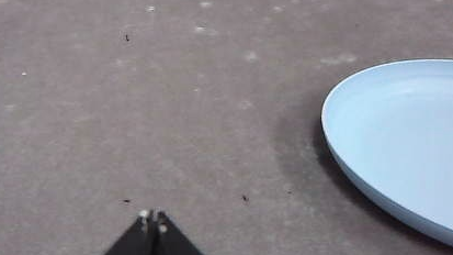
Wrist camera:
Measured sideways from the fingers, the position of the plate at <421, 148> is 7.0 inches right.
Counting only the direction the gripper points, the plate at <421, 148> is ahead of the jaw tips by 7.5 inches.
